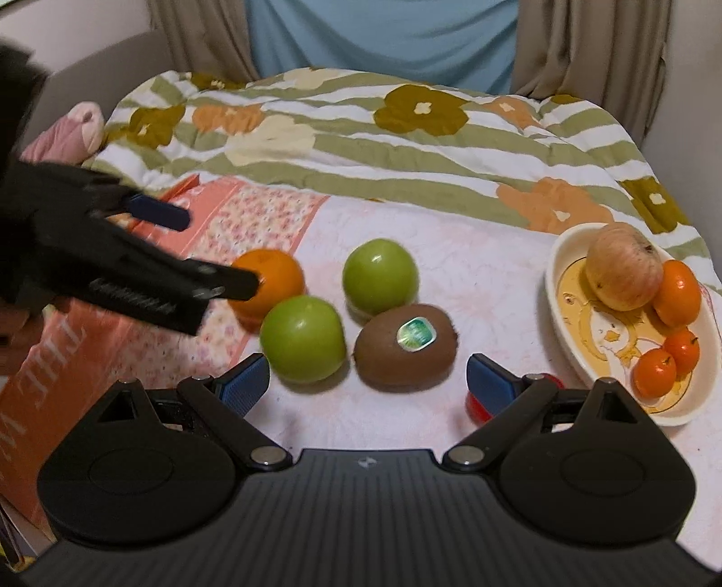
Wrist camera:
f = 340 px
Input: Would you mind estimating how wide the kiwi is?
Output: ~0.061 meters
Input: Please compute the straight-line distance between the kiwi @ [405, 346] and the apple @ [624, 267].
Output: ~0.174 meters
